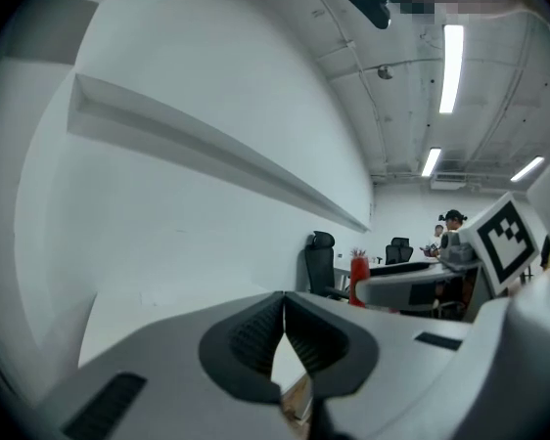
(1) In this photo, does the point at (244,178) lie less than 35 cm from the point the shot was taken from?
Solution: no
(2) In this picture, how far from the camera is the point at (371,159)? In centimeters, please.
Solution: 298.9 cm
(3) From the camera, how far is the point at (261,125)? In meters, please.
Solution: 0.694 m
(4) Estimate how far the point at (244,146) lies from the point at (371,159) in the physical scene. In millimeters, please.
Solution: 3571 mm
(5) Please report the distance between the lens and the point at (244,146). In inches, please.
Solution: 25.3 in
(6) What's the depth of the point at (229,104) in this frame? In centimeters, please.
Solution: 54.7 cm
